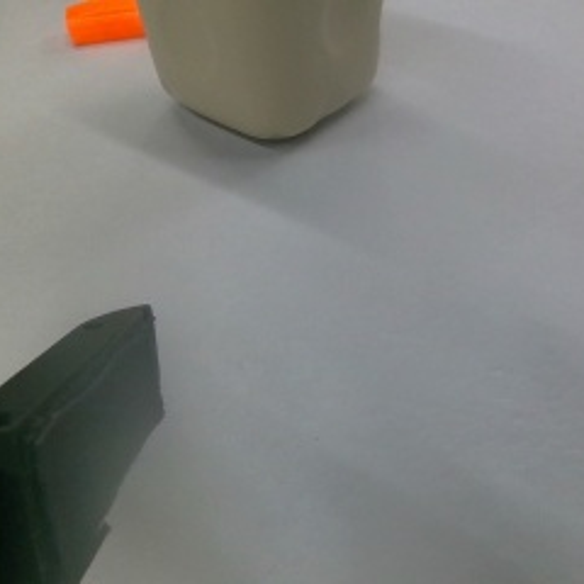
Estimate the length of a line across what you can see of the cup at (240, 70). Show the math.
Actual size ≈ 9.4 cm
Endpoints: (156, 70), (375, 70)
Apparent size = 375 - 156 = 219 px
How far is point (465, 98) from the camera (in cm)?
25.3
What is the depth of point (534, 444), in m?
0.139
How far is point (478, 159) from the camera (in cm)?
22.1
